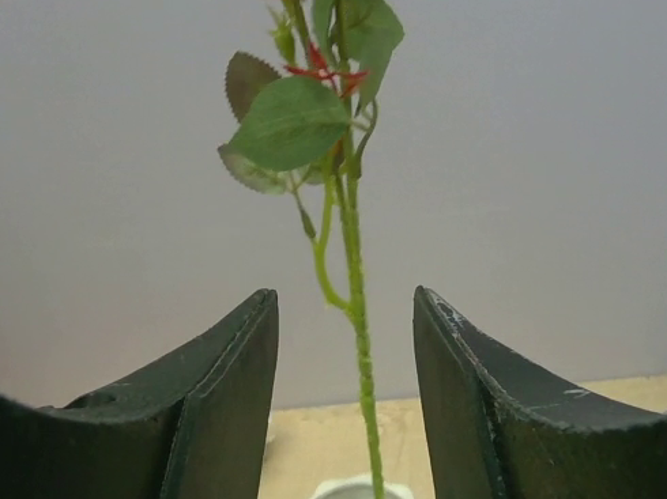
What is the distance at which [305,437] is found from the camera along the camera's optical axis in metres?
0.604

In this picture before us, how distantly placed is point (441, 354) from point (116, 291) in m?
0.530

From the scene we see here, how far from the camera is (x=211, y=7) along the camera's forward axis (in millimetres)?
437

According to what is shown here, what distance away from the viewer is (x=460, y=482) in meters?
0.088

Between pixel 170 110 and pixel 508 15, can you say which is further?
pixel 170 110

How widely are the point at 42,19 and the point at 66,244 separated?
0.213 m

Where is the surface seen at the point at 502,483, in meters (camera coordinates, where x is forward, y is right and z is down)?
(0.064, 0.020, 0.028)

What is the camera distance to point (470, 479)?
81 millimetres

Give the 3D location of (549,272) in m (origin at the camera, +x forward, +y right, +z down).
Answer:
(0.559, 0.228, 0.024)

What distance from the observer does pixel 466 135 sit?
488 mm

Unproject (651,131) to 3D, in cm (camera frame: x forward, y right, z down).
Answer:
(48.2, 29.5, -11.0)

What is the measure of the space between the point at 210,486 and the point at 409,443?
54.3cm

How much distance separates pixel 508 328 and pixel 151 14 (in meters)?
0.473

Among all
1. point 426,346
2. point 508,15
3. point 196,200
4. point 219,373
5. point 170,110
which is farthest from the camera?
point 196,200

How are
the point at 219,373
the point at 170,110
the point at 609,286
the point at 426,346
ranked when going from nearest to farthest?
the point at 219,373 < the point at 426,346 < the point at 170,110 < the point at 609,286

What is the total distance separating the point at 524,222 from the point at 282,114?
41.4 cm

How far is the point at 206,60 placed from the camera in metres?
0.457

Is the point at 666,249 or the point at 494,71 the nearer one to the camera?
the point at 494,71

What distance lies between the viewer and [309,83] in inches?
6.73

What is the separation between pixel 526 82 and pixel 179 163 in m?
0.325

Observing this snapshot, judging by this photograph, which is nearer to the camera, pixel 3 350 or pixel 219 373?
pixel 219 373

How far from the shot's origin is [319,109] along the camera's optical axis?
0.173m

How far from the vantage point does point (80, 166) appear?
50.4cm
